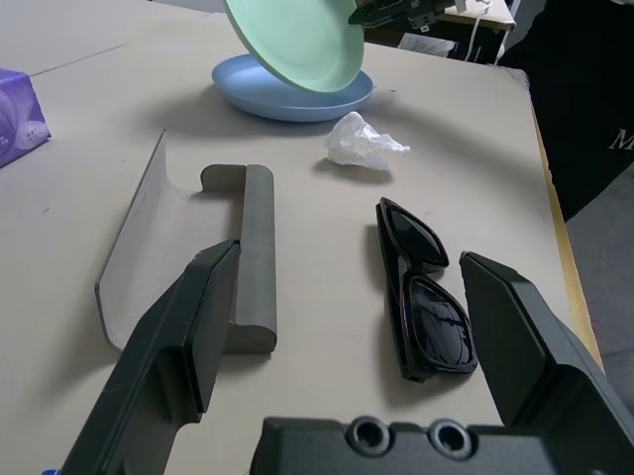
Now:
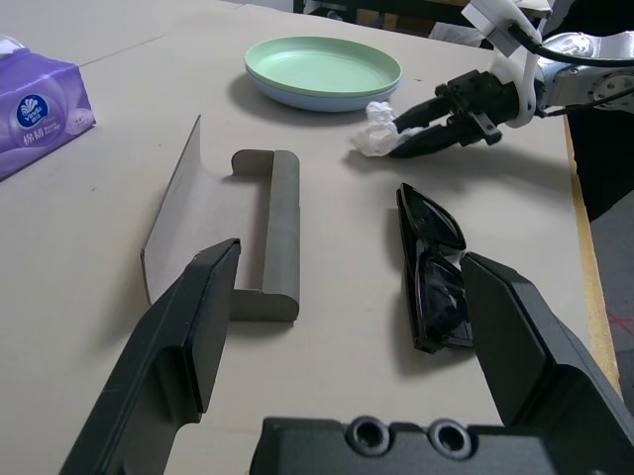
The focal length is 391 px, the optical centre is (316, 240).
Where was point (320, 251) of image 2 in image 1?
[297, 273]
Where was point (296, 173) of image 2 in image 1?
[270, 189]
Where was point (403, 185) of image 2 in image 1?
[383, 200]
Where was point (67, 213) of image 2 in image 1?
[15, 238]
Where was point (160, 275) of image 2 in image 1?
[122, 306]
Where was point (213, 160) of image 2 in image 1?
[180, 177]
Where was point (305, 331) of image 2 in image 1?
[284, 362]
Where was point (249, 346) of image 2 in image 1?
[222, 384]
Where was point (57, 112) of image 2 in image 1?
[5, 125]
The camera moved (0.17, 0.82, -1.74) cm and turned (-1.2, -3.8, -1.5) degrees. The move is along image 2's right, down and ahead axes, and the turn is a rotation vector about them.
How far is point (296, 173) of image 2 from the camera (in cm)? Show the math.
Match in image 1: (270, 189)
Lens distortion: small
With the camera's turn undone = (270, 189) rotated by (1.2, 3.8, 1.5) degrees = (297, 180)
Disparity in y = 180 - 173 = 7 px, too small to triangulate
Depth by eye ≈ 31.7 cm
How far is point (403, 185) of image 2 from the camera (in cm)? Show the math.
Match in image 1: (383, 200)
Lens distortion: small
With the camera's turn undone = (383, 200) rotated by (1.2, 3.8, 1.5) degrees = (411, 193)
Disparity in x = 411 - 403 = 8 px, too small to triangulate
Depth by eye ≈ 31.9 cm
